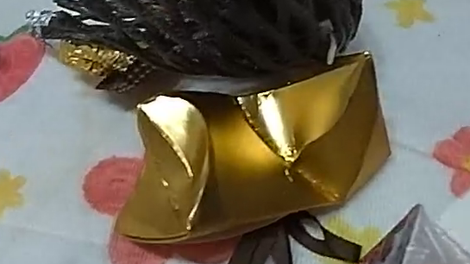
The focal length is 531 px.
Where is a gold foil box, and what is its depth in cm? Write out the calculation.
Position in the image: (260, 166)
Endpoints: (137, 180), (386, 126)
Apparent size = sqrt((386 - 137)**2 + (180 - 126)**2) = 255 px
Real size ~ 8.9 cm
Distance = focal length * real size / apparent size = 531 * 8.9 / 255 = 18.5 cm
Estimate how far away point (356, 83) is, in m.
0.173
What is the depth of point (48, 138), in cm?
20.8
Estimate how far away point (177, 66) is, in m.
0.173
